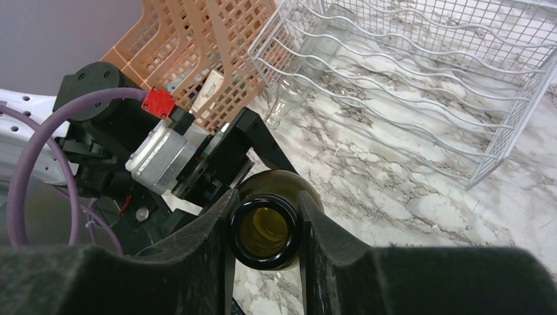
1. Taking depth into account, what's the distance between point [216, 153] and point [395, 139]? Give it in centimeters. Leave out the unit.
35.4
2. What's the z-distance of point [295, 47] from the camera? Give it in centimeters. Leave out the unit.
56.5
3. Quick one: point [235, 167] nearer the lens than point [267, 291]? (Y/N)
Y
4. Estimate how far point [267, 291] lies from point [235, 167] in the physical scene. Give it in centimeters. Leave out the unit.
29.9
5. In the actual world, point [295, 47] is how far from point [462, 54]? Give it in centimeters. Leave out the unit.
30.0
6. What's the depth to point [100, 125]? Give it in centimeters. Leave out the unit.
23.2
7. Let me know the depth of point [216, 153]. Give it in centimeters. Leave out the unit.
23.0
